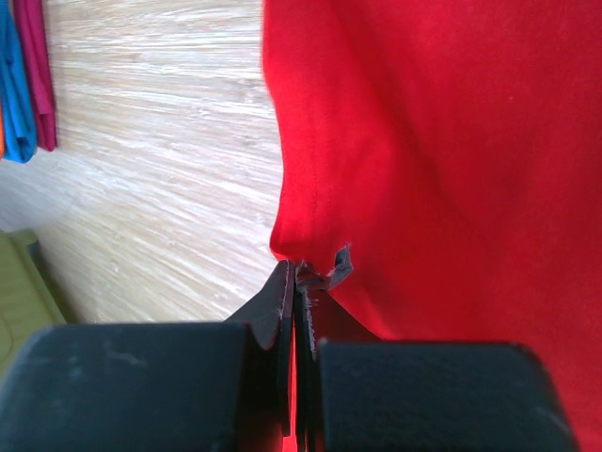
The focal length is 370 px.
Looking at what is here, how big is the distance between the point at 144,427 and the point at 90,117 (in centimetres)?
31.6

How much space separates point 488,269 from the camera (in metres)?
0.136

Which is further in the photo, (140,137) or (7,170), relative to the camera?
(7,170)

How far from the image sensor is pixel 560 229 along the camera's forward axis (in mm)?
119

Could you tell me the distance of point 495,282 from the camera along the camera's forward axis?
136 millimetres

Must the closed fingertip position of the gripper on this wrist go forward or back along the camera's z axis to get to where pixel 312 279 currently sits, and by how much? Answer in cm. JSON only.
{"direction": "back", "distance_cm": 2.8}

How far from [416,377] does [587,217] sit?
0.372ft

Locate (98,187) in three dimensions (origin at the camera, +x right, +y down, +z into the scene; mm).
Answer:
(-171, -31, 306)

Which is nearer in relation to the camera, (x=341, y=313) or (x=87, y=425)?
(x=87, y=425)

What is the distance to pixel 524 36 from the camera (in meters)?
0.111

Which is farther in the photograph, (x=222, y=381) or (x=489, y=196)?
(x=489, y=196)

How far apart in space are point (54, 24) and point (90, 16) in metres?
0.060

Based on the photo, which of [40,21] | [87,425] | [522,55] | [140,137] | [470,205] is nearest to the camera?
[87,425]

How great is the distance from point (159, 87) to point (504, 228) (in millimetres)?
207

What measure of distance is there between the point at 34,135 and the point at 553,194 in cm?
37.2

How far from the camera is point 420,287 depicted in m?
0.155

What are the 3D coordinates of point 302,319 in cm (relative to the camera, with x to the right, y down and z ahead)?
(0.0, 2.3, 9.0)

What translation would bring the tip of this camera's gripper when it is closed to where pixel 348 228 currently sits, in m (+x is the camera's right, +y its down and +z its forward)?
(0.023, -0.017, 0.013)

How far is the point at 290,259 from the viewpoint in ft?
0.538

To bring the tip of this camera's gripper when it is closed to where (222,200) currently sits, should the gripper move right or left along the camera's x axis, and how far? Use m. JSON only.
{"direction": "left", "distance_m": 0.044}

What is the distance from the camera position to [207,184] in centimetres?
22.1

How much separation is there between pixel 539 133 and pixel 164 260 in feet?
0.787

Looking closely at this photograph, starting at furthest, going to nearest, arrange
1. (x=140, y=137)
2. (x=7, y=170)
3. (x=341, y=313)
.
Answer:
(x=7, y=170) → (x=140, y=137) → (x=341, y=313)

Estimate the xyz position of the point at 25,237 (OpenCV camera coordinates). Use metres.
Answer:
(-0.319, 0.014, 0.420)

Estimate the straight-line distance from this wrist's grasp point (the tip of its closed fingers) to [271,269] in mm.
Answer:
57

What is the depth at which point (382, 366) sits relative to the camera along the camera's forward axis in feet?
0.106

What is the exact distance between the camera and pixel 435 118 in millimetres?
136
